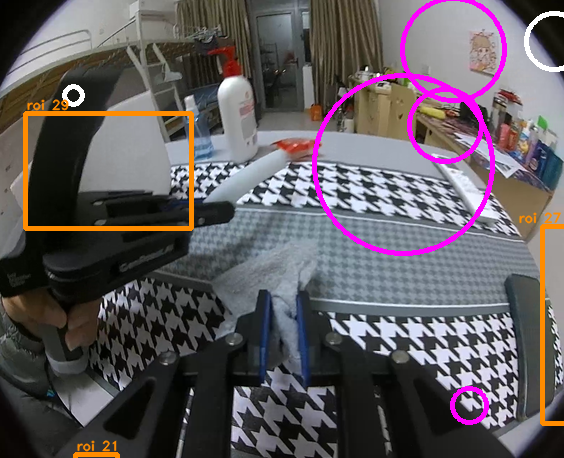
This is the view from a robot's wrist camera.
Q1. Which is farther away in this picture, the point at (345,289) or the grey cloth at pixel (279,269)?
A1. point at (345,289)

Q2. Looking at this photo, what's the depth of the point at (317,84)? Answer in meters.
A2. 2.958

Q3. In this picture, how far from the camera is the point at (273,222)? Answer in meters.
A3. 0.237

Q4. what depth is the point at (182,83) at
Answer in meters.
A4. 2.976

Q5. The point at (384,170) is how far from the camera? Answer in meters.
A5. 0.311

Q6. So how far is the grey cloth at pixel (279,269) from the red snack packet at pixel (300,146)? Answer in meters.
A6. 0.253

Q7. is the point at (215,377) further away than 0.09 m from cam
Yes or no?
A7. No

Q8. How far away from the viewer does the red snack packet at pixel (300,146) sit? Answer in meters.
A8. 0.331

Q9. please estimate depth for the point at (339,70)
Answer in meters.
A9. 2.757

